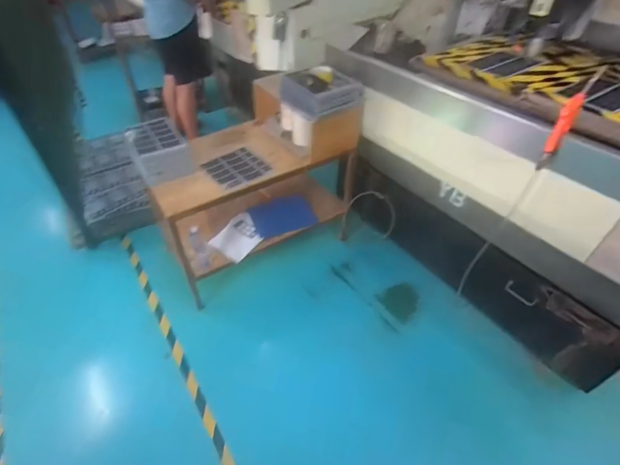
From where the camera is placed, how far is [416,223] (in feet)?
5.725

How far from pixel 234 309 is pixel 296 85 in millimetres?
1127

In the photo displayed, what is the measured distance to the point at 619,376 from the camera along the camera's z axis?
1.280 meters

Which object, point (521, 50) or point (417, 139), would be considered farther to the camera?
point (521, 50)

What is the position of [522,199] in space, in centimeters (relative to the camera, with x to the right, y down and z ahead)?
(61.2, -9.6, 110.9)

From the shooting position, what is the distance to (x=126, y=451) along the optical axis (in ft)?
4.301

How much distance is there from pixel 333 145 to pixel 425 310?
2.921 ft

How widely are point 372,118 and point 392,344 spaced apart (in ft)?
3.596

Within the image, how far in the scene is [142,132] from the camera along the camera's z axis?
132.4 cm

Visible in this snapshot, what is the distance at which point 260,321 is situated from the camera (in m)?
1.923

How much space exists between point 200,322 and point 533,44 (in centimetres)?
184.7

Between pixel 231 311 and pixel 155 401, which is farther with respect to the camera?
pixel 231 311

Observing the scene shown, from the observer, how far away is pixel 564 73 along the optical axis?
4.676 feet

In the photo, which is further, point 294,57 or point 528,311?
point 294,57

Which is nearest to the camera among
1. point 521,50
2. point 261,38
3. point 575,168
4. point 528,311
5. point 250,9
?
point 575,168

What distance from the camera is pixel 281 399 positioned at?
200.8 centimetres

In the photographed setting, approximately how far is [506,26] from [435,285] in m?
1.296

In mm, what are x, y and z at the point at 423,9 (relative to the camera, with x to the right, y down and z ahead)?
(528, -1052, 1745)

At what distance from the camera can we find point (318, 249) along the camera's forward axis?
6.366 feet

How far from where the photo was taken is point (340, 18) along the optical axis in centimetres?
213.4

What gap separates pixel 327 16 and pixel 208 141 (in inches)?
44.35

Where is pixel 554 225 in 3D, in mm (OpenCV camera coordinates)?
(678, -19, 1073)

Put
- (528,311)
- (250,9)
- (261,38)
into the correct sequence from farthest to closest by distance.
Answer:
(261,38) → (250,9) → (528,311)
